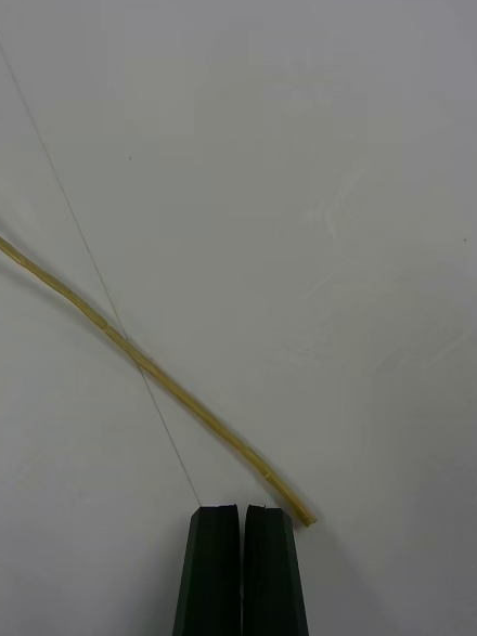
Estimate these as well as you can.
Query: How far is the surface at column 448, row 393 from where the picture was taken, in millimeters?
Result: 123 mm
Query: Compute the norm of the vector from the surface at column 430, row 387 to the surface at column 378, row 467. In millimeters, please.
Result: 28 mm
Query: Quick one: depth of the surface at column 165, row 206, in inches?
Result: 5.4 in
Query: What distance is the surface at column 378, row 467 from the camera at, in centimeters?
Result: 11.5 cm
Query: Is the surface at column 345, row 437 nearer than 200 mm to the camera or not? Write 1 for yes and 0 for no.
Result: 1
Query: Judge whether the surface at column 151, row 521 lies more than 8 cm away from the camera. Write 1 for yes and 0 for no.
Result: 1
